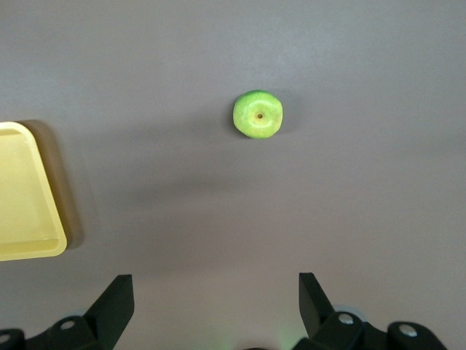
Q1. Relative to the gripper's current aim, how far over and up or down is the green apple @ 256,115 (millimeters)? Digits only. Positive means right and up. Answer "absent" if you can't see it.
A1. (47, 121)

